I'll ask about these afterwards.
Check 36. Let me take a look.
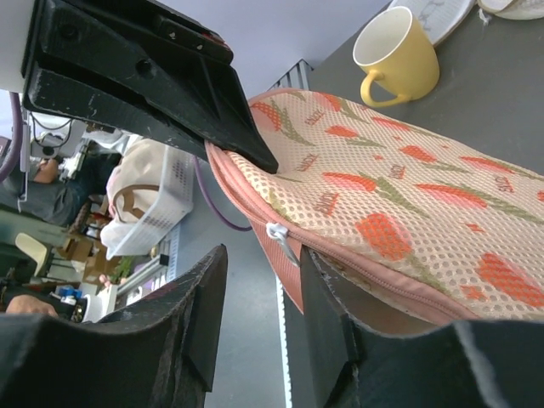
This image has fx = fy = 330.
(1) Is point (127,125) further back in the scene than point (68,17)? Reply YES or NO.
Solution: YES
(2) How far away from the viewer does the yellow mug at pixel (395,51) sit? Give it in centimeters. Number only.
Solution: 38.4
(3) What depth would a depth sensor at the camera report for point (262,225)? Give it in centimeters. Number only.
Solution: 16.2
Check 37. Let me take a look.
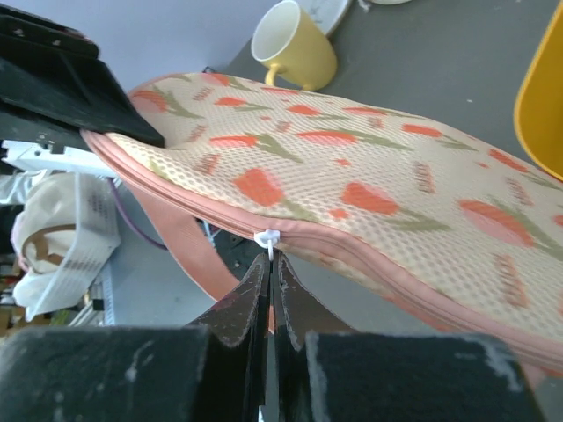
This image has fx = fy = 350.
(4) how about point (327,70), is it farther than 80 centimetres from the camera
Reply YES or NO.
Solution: NO
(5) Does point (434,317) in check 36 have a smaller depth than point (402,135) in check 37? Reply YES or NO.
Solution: YES
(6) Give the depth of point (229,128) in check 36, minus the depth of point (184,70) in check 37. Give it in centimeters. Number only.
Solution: -53.5
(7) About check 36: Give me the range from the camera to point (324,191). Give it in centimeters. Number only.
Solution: 14.9
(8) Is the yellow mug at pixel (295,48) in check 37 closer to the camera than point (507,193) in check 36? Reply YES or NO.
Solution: NO
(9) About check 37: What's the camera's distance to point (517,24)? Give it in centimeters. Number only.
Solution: 33.8
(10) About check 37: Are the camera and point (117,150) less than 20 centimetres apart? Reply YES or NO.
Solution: YES
